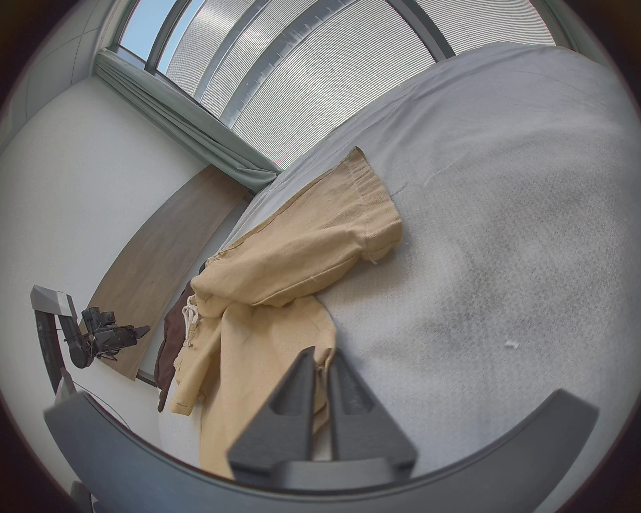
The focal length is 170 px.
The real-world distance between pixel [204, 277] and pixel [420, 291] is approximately 204 millimeters.
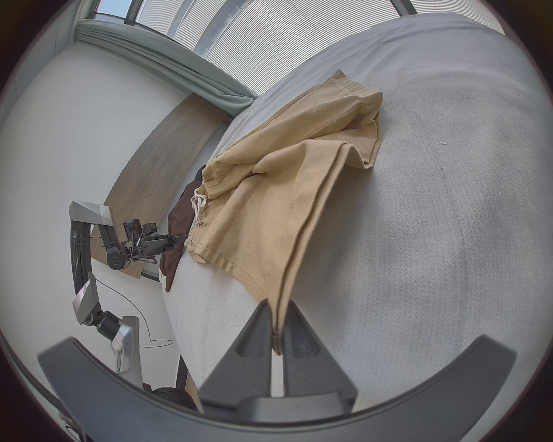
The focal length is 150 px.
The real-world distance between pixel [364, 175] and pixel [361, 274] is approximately 77 millimeters.
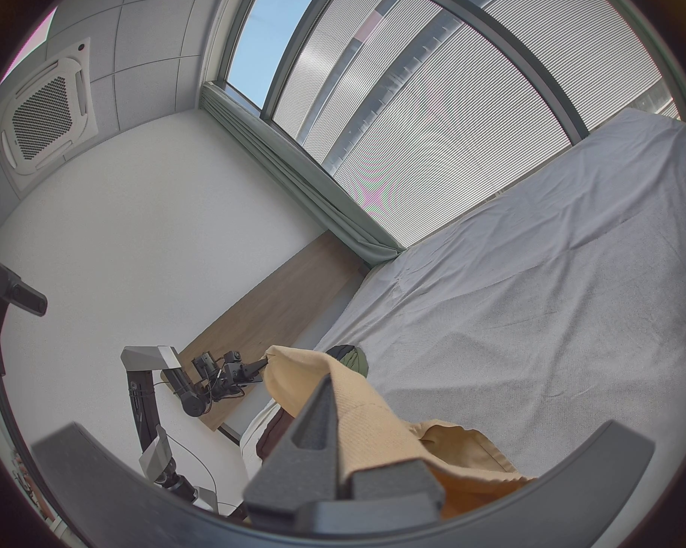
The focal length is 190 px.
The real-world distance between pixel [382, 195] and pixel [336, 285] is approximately 703 millimeters.
